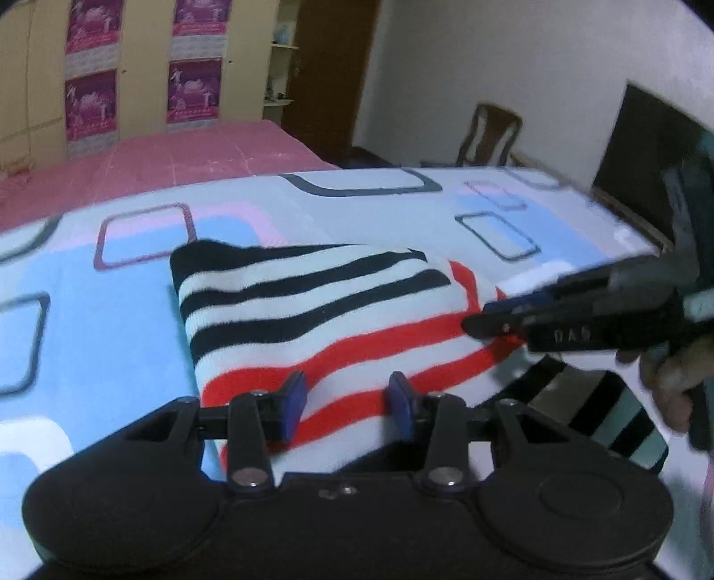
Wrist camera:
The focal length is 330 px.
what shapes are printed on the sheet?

rounded rectangle outlines

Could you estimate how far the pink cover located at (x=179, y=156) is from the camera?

It's 110 centimeters away.

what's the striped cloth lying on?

The striped cloth is lying on a blue and white patterned sheet.

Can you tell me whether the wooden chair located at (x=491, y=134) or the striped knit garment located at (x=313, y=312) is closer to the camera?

The closer one is the striped knit garment.

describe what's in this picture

A black gripper is in front of a striped cloth on a patterned sheet, with a second black gripper and part of a hand at the right, and a pink-covered surface, posters and a wooden chair in the background.

